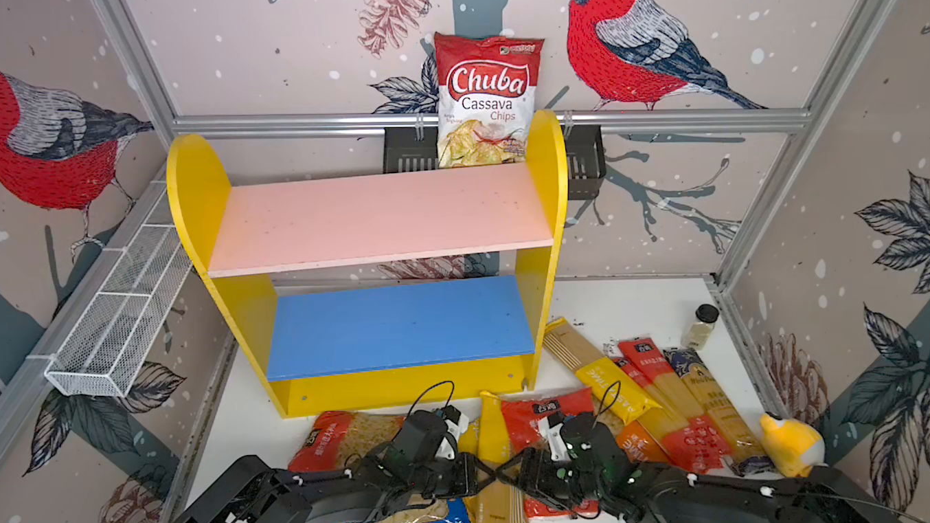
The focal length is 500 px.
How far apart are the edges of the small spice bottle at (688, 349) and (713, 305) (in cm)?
10.5
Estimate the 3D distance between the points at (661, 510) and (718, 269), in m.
0.837
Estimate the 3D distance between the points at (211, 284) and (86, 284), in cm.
19.9
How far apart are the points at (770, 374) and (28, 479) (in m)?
1.333
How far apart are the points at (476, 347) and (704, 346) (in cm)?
52.9
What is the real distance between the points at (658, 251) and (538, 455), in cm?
68.8
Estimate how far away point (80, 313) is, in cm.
69.3
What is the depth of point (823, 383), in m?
0.940
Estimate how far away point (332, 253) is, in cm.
71.2
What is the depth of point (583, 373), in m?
1.000
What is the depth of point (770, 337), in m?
1.104
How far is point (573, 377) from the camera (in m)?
1.023
